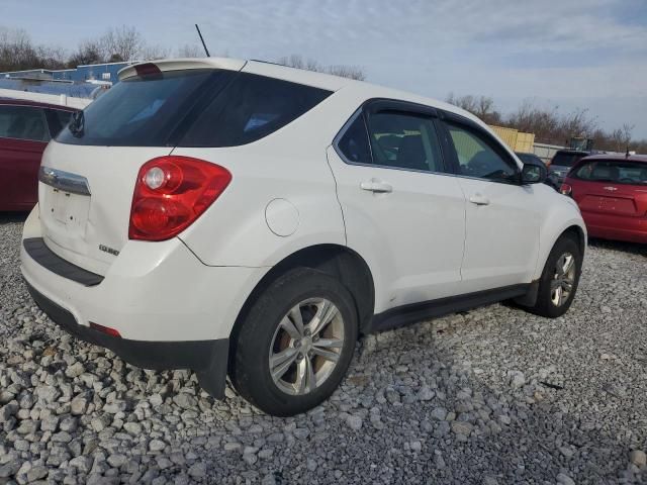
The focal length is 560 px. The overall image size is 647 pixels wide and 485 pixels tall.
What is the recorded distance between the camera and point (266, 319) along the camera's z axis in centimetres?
259

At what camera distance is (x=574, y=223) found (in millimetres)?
4887

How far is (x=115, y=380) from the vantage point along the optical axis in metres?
3.14

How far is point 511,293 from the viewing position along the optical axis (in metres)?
4.39

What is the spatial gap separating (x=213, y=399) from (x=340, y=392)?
720 millimetres

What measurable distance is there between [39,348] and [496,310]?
3.70 metres

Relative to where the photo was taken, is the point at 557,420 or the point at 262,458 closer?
the point at 262,458

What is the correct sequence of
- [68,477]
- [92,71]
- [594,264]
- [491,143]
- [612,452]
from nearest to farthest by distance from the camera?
[68,477]
[612,452]
[491,143]
[594,264]
[92,71]

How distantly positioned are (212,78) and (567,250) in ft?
11.8

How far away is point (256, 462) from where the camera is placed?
253 centimetres

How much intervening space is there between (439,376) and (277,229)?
1.68 metres

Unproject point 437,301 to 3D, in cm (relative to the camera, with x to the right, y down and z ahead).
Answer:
(74, 38, 364)

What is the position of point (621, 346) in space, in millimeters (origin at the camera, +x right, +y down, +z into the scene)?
(2367, 824, 4445)

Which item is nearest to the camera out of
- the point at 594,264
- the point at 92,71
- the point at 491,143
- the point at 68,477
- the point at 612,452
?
the point at 68,477

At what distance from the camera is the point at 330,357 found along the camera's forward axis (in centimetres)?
296

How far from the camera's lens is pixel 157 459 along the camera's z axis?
249 cm

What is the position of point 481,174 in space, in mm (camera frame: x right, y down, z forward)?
(1125, -485, 3977)

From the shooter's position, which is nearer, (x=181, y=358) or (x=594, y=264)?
(x=181, y=358)

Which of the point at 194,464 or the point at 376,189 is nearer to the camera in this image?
the point at 194,464

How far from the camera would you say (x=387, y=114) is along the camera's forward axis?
3.39m

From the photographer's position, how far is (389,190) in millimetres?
3096

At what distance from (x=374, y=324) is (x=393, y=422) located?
56 centimetres

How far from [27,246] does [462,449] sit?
255cm
